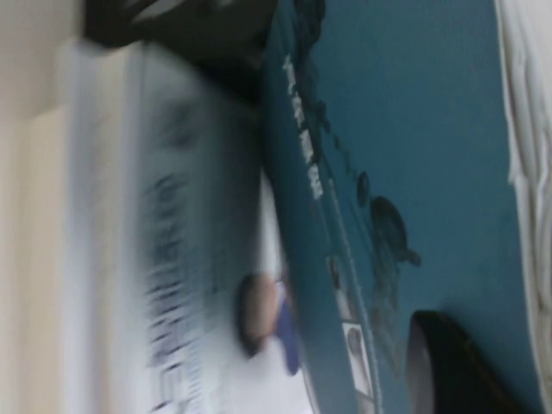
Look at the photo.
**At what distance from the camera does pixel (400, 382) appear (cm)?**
Approx. 13.5 cm

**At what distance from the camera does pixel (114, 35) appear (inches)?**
Approx. 10.5 in

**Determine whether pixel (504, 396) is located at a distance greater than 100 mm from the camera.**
No

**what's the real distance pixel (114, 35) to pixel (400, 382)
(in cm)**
Approx. 22.1 cm

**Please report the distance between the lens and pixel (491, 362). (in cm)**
Approx. 8.9 cm

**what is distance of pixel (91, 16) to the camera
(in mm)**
Approx. 274 mm

